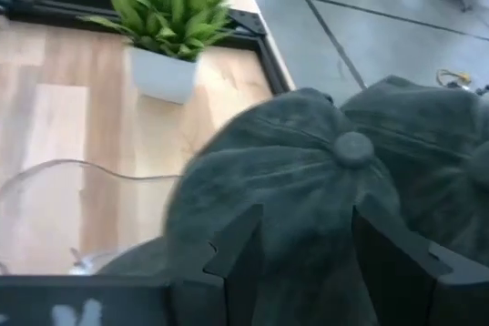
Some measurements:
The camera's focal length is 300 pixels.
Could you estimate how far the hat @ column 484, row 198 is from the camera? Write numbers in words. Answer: Ten centimetres
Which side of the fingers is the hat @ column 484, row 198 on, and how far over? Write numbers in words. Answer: Right: six centimetres
